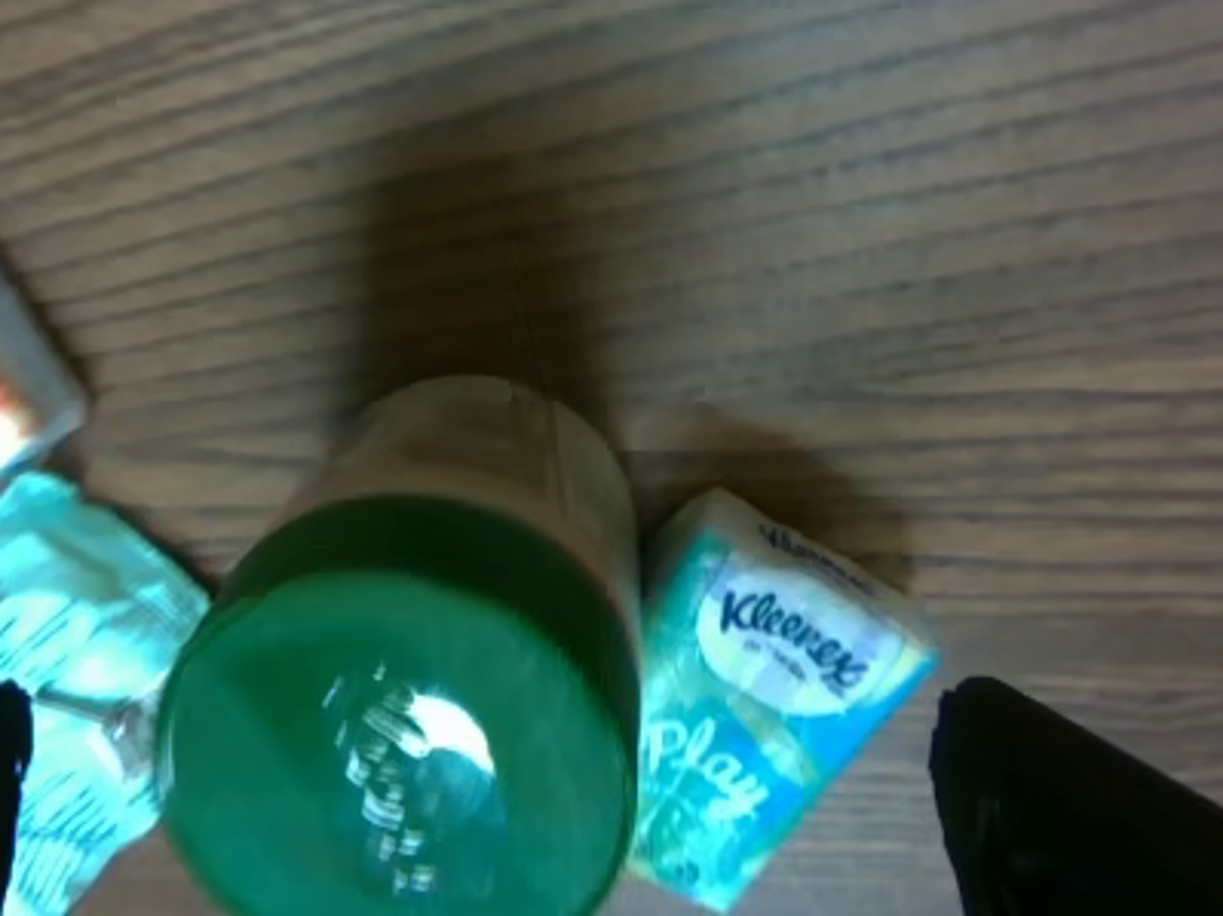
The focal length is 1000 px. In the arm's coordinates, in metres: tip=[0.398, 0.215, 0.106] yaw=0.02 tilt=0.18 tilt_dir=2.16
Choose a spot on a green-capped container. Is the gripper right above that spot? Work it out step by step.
Green-capped container: pixel (396, 752)
Where the gripper would land: (526, 556)
Offset right in the image ≈ -0.015 m
Offset up in the image ≈ -0.022 m
Image right, in the arm's axes = (cos(yaw), sin(yaw)) = (cos(0.02), sin(0.02)) = (1.000, 0.020)
Image up, in the arm's axes = (-sin(yaw), cos(yaw)) = (-0.020, 1.000)
Move = offset right × image right + offset up × image up = -0.015 × (1.000, 0.020) + (-0.022) × (-0.020, 1.000) = (-0.015, -0.022) m
New position = tip + move = (0.398, 0.215) + (-0.015, -0.022) = (0.383, 0.193) m
Length of the move = √((-0.015)² + (-0.022)²) = 0.027 m
Lined up (within 0.02 m)? 0.027 ≥ 0.02, so no
